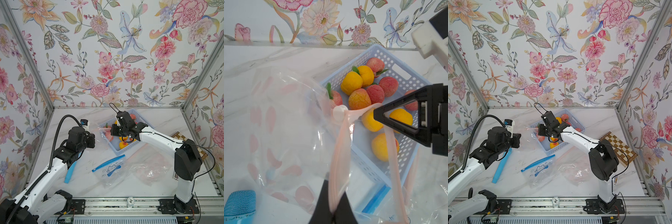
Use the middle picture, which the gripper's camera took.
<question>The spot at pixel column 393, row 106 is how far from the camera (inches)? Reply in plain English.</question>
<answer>The spot at pixel column 393, row 106 sits 6 inches from the camera.</answer>
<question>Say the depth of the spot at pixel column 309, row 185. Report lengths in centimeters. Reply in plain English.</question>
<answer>The distance from the camera to the spot at pixel column 309, row 185 is 27 centimeters.</answer>
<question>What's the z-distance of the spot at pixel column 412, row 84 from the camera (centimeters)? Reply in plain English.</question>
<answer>Relative to the camera, the spot at pixel column 412, row 84 sits at a depth of 42 centimeters.</answer>
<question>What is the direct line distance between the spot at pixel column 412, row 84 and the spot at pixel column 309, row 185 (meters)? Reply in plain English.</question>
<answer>The real-world distance between the spot at pixel column 412, row 84 and the spot at pixel column 309, row 185 is approximately 0.41 meters.</answer>
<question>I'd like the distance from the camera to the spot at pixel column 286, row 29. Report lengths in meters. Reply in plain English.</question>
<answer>The spot at pixel column 286, row 29 sits 0.42 meters from the camera.</answer>
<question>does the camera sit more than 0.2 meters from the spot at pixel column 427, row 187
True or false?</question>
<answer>True.</answer>
